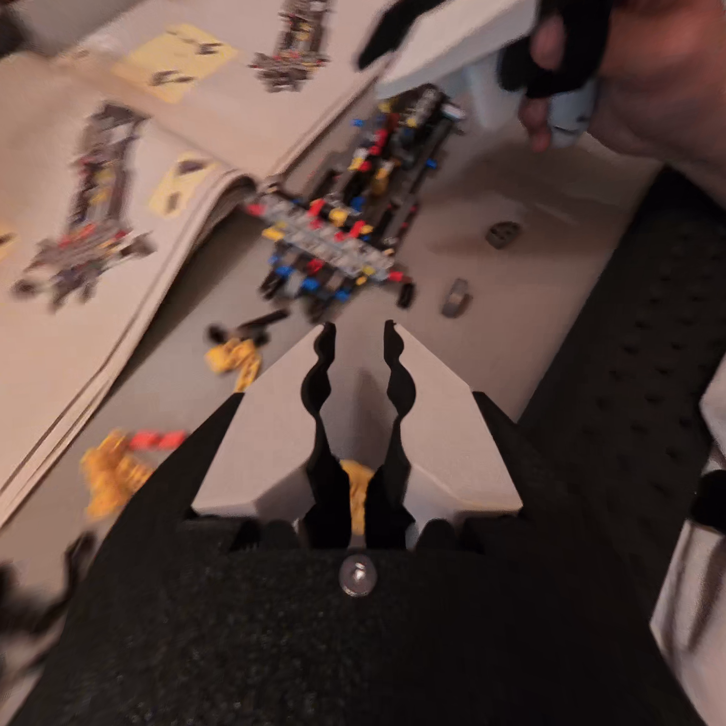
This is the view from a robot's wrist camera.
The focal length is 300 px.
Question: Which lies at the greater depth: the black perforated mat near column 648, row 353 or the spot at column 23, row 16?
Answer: spot at column 23, row 16

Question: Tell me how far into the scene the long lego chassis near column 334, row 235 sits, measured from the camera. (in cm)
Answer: 19

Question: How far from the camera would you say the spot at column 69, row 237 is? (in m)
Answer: 0.18

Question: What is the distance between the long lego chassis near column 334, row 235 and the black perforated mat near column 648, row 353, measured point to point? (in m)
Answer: 0.21

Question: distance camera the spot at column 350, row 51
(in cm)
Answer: 26

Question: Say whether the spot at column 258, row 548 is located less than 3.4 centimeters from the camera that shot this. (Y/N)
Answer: N

